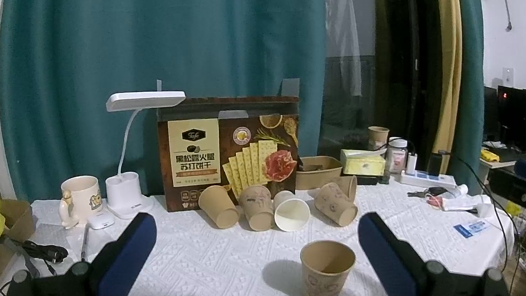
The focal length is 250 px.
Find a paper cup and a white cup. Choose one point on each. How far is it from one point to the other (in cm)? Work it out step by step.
Paper cup: at (326, 260), depth ≈ 31.7 cm
White cup: at (291, 210), depth ≈ 48.6 cm
Gap in the image plane ≈ 4.5 cm
Depth gap = 48.6 − 31.7 = 16.9 cm
Distance = √(gap in the image plane² + depth gap²) = √(4.5² + 16.9²) = 17.5 cm
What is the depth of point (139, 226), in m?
0.09
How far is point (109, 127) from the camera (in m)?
0.56
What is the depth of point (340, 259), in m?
0.30
